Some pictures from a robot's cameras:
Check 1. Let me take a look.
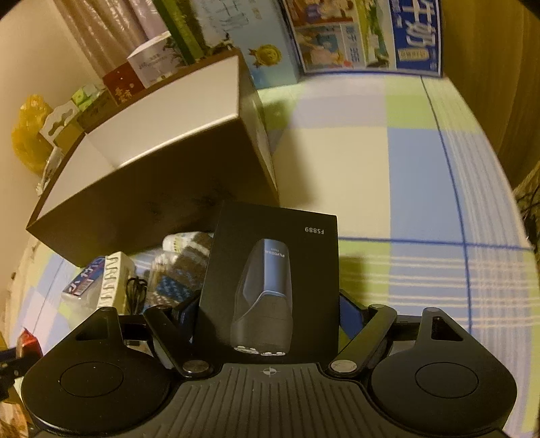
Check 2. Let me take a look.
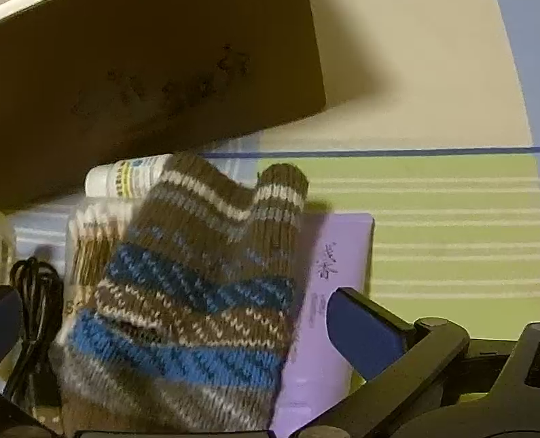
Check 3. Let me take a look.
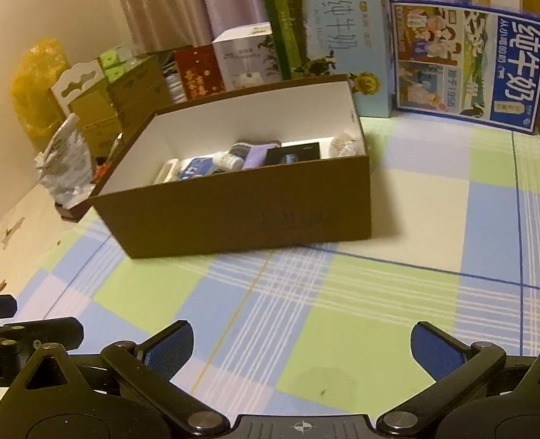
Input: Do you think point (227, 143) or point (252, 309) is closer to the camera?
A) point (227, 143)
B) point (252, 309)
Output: B) point (252, 309)
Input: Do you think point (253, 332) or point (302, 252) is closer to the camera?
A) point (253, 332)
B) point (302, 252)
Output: A) point (253, 332)
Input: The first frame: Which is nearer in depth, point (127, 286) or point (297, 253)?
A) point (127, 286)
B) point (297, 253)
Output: B) point (297, 253)
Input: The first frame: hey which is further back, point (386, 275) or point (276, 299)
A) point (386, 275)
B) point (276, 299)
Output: A) point (386, 275)
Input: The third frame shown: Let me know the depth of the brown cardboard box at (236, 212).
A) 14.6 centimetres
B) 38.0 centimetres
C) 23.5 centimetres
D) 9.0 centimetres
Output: B) 38.0 centimetres
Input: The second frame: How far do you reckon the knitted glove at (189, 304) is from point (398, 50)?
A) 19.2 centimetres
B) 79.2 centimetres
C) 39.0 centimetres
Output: A) 19.2 centimetres
